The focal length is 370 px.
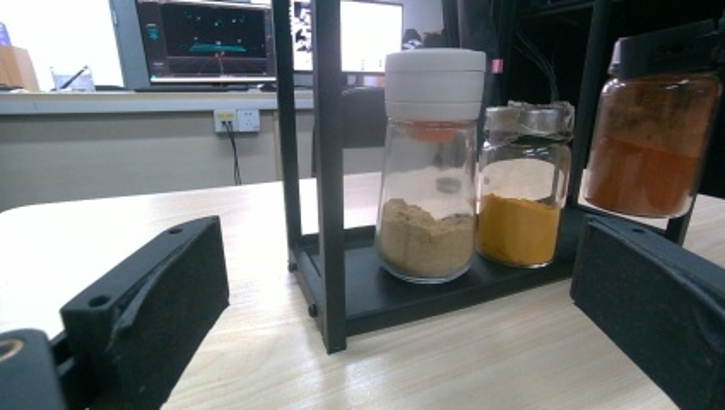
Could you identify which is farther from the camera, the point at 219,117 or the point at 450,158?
the point at 219,117

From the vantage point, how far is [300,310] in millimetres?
271

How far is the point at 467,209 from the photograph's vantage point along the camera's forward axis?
0.270 meters

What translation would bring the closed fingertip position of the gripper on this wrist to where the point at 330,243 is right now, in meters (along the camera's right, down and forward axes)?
(-0.028, 0.013, 0.094)

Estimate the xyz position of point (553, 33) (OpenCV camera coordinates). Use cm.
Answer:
(84.9, -77.5, 165.0)

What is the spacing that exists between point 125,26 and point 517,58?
2.277m

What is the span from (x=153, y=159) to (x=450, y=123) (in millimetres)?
1525

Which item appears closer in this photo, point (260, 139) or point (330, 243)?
point (330, 243)

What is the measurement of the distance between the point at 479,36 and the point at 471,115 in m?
1.572

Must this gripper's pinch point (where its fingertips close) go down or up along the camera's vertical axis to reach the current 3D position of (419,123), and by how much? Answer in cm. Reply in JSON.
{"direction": "up", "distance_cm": 6.2}

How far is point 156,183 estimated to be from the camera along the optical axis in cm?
150.6

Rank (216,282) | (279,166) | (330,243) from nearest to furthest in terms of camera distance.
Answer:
(216,282), (330,243), (279,166)

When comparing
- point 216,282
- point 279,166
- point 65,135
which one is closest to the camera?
point 216,282

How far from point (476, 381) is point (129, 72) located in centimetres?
280.5

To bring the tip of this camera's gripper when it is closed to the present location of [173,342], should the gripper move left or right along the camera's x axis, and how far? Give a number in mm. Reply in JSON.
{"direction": "left", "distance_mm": 46}

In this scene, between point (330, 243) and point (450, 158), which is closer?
point (330, 243)

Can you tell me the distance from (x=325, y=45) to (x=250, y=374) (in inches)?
7.11

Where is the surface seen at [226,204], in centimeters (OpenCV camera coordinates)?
(-18.4, -0.3, 50.1)

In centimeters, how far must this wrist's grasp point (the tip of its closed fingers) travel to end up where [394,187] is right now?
15.7

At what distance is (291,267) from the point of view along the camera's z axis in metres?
0.324

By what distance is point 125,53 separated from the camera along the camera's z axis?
2309 mm

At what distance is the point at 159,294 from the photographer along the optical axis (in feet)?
0.221

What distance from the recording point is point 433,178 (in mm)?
255

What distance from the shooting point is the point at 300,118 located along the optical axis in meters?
1.674

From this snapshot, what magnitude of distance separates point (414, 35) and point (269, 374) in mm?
2693

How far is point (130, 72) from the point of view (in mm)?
2344

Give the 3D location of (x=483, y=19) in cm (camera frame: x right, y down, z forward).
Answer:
(51.0, -79.6, 157.4)
